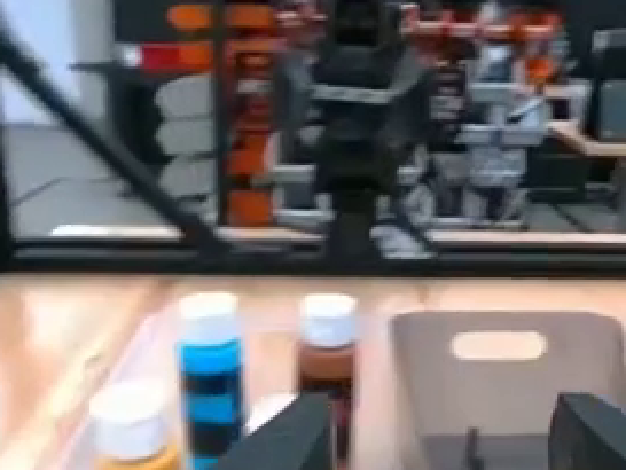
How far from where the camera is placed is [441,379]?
17.90 inches

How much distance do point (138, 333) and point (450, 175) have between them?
6.247ft

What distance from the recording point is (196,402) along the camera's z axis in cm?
40.0

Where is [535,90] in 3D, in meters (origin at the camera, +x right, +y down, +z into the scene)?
(0.691, -0.446, 2.303)

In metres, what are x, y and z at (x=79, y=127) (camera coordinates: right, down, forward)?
(-0.222, -0.102, 0.739)

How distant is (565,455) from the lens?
0.094 metres

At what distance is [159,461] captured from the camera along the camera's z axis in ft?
0.966

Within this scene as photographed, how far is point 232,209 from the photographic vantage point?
2.904 meters

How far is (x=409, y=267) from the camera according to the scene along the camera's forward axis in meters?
0.769

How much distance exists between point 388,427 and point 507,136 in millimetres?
1982

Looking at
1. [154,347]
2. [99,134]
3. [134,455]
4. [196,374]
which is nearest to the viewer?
[134,455]

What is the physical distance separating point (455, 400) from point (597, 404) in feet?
1.232

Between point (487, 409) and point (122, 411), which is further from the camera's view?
point (487, 409)

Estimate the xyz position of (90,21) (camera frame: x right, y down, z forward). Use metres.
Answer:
(-1.181, -1.132, 4.169)

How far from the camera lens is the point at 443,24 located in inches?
90.50

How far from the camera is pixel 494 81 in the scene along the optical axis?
229.4 centimetres

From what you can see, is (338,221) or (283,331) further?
(338,221)

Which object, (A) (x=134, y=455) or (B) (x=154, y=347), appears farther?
(B) (x=154, y=347)

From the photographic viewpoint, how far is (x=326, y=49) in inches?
23.25

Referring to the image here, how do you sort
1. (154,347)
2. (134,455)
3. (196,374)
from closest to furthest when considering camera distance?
(134,455), (196,374), (154,347)

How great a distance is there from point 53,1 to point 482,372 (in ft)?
14.475

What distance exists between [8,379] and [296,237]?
360 mm

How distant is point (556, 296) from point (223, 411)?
1.416 feet
